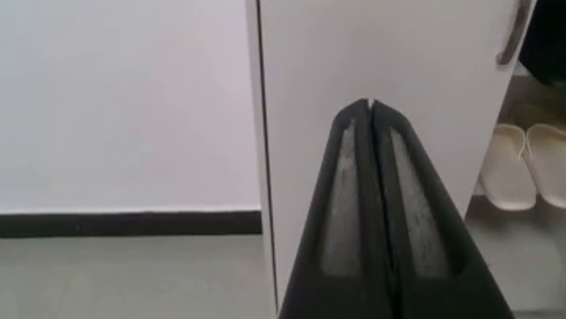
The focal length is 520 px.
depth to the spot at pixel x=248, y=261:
94 centimeters
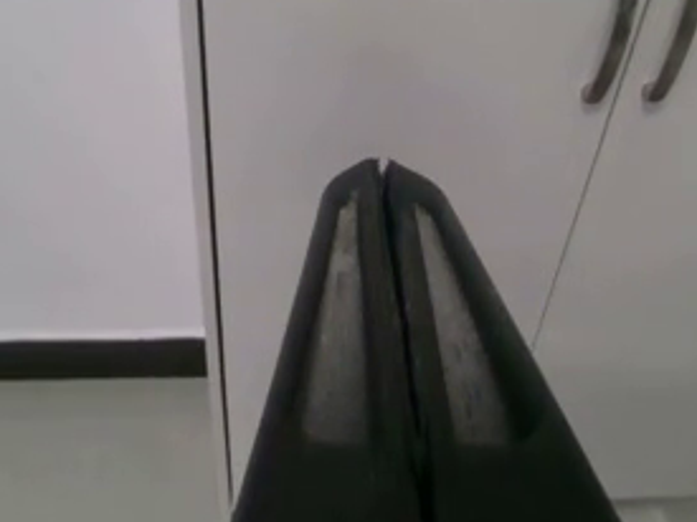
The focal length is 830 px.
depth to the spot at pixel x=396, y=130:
45 centimeters
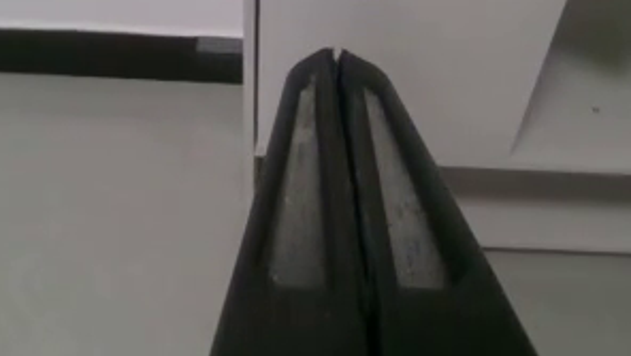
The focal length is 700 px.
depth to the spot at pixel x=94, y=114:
79 centimeters
